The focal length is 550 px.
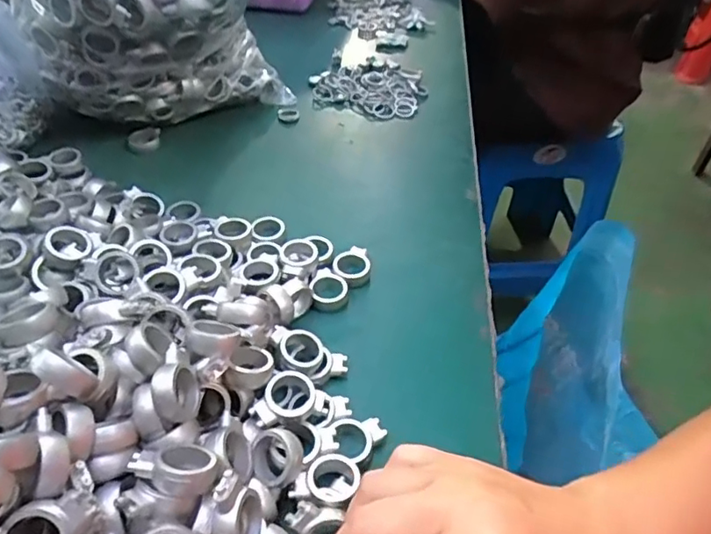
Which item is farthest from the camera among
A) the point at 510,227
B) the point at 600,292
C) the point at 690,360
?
the point at 510,227

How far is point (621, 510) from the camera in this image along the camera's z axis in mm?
239

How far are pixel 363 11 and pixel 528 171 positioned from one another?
17.44 inches

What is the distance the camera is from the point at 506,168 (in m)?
0.993

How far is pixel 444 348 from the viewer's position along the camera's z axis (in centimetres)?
35.3

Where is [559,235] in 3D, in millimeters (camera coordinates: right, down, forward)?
(563, -86, 1529)

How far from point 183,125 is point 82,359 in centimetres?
32.4

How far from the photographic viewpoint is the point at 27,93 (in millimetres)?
488

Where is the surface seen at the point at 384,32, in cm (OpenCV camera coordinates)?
(3.5, -28.6, 67.7)

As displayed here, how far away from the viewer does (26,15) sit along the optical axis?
40.8 cm

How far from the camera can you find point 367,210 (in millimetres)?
450

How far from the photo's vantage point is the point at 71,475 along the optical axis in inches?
8.47

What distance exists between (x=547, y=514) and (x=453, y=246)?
0.720 ft

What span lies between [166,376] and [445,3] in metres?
0.686

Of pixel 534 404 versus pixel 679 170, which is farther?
pixel 679 170

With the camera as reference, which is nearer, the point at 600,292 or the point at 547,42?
the point at 600,292

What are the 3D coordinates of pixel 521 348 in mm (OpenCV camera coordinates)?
(145, 71, 481)

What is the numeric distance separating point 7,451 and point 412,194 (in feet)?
1.123

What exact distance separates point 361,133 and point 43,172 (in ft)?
0.892

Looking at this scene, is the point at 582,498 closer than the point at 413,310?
Yes

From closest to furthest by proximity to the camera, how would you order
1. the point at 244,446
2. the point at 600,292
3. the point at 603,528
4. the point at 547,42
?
1. the point at 603,528
2. the point at 244,446
3. the point at 600,292
4. the point at 547,42

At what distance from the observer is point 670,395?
1209mm

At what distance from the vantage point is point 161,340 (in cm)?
27.2
